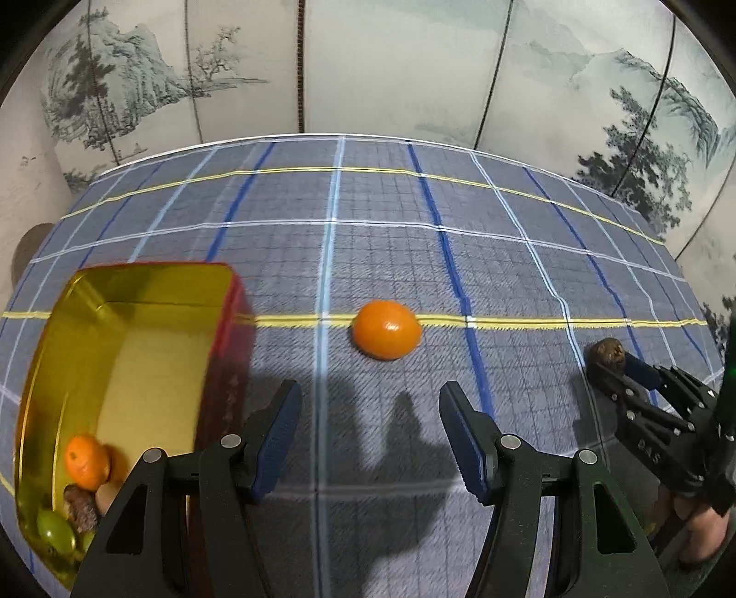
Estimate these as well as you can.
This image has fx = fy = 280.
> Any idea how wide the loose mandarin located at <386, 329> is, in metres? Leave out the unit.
0.041
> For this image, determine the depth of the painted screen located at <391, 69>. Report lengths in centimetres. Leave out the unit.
50.4
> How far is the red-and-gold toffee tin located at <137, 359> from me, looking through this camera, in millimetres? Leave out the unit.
153
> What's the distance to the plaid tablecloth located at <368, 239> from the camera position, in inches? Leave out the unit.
9.4
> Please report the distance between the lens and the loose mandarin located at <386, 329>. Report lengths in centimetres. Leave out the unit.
15.6
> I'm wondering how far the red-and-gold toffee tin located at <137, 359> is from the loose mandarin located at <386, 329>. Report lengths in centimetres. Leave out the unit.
18.0
